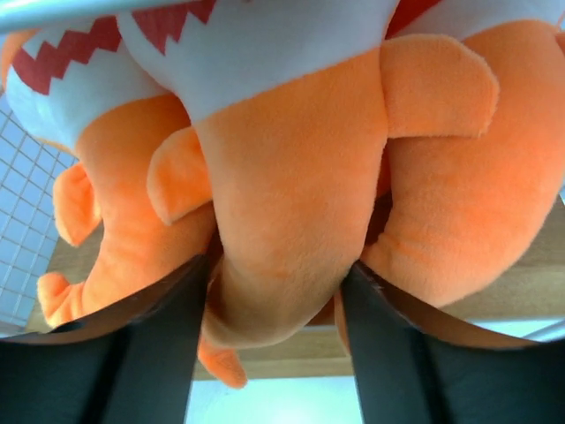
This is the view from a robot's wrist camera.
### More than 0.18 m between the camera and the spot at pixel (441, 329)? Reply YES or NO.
NO

